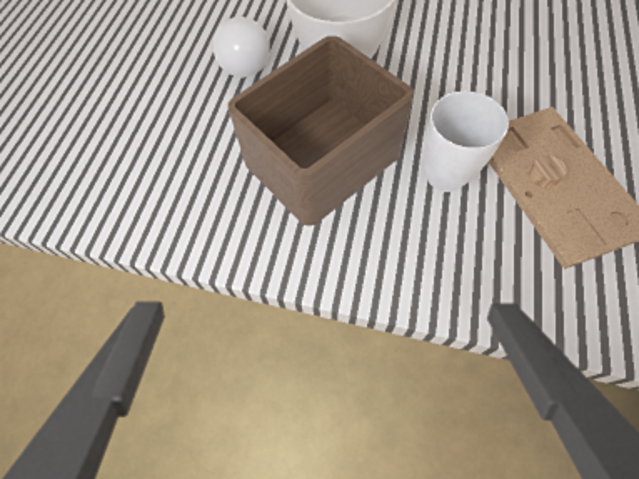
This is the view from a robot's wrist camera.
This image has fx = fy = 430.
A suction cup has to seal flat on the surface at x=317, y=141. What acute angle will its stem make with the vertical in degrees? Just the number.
0

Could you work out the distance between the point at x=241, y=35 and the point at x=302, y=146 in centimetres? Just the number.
14.2

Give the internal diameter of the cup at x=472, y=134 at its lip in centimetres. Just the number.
6.1

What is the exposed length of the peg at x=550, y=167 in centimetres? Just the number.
1.4

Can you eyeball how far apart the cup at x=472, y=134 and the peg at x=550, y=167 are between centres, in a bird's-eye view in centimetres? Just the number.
9.1

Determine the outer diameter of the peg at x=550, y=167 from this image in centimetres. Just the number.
2.8

